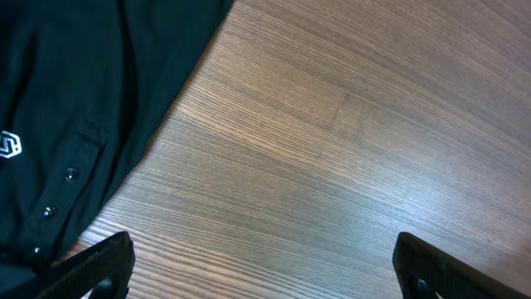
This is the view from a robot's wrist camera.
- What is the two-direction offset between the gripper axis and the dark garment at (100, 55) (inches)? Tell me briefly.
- Go 5.9 in left and 1.7 in up.
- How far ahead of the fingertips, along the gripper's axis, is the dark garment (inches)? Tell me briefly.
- Approximately 7.2 in.
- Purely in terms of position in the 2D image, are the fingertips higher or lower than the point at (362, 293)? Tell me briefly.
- In the 2D image, the fingertips appear higher than the point at (362, 293).
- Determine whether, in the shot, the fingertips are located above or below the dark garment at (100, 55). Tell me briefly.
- The fingertips appear below the dark garment at (100, 55) in the shot.
